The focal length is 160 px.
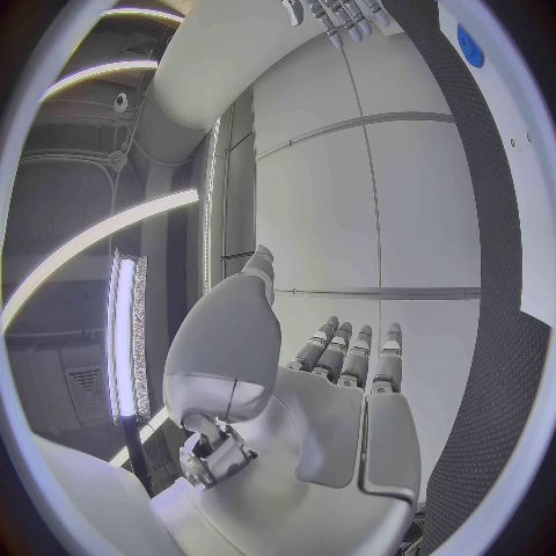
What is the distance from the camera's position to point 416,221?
2.000 feet

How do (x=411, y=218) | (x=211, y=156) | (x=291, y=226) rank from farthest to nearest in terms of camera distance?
(x=211, y=156) → (x=291, y=226) → (x=411, y=218)

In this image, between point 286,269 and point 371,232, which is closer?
point 371,232

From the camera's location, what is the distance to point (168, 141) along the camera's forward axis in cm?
131.6

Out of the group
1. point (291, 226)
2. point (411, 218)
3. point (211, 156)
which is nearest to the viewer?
point (411, 218)

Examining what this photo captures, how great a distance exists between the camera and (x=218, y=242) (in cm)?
185.3

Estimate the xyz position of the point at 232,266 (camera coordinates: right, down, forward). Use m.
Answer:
(-0.590, -0.134, 1.867)

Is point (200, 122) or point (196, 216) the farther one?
point (196, 216)

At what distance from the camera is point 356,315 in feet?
2.636

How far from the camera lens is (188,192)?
1365 millimetres

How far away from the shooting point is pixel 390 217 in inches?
26.98

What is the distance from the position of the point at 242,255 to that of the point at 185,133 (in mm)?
1355

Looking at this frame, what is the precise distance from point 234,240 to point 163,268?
1.115 m

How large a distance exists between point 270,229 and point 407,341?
99.0 cm

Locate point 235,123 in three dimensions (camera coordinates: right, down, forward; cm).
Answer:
(-59.4, -167.3, 164.1)

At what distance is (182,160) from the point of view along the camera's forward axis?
1.694 m

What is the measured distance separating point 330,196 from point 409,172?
0.477 metres

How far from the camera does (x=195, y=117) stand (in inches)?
44.61

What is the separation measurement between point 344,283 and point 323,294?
0.137m

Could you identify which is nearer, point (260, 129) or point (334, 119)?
point (334, 119)

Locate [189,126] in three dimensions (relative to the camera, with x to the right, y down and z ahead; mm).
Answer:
(-984, -1333, 1218)

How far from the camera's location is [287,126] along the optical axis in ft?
2.975

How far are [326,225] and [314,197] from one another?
0.159 metres
